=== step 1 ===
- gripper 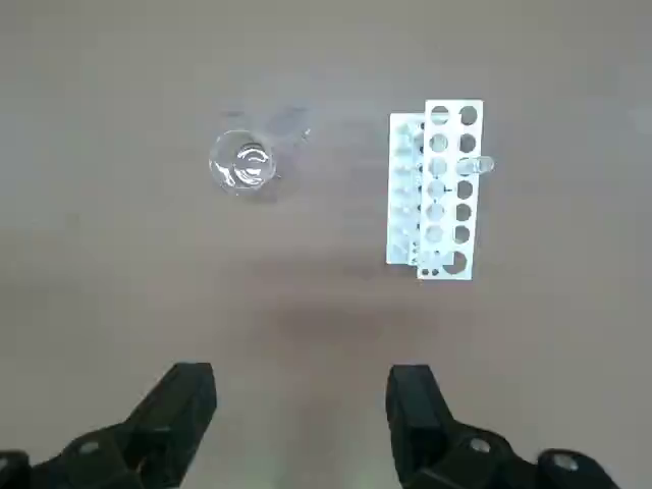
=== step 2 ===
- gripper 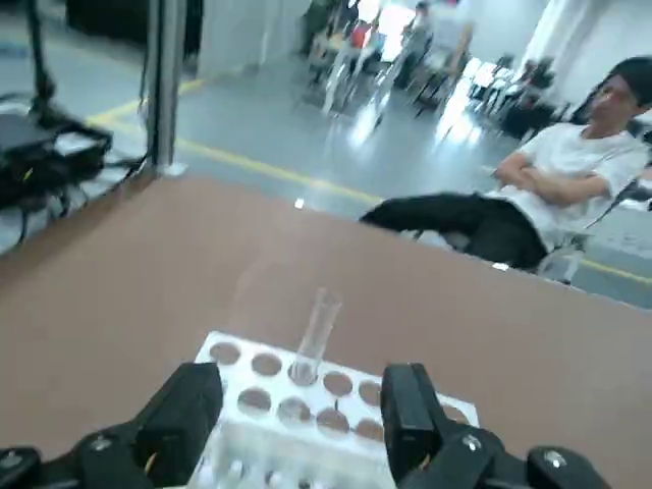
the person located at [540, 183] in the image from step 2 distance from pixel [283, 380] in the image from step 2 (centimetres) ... 152.9
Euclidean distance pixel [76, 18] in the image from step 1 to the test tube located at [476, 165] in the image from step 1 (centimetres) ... 57.1
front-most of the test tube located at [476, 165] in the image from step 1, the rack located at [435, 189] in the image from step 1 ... test tube
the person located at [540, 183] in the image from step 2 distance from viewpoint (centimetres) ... 151.2
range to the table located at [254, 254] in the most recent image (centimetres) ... 58.5
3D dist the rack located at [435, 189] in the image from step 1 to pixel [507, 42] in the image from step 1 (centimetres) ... 25.5
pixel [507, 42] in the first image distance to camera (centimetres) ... 54.7
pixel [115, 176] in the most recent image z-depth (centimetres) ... 66.7
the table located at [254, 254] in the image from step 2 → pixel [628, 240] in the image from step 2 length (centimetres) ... 256.6
